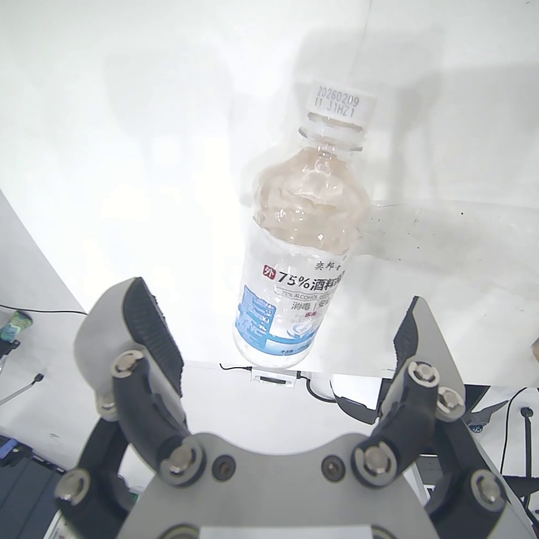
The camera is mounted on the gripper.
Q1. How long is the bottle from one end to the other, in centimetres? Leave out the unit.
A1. 16.5

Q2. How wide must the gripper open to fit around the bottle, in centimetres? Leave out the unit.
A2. 5.8

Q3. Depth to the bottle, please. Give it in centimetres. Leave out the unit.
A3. 12.5

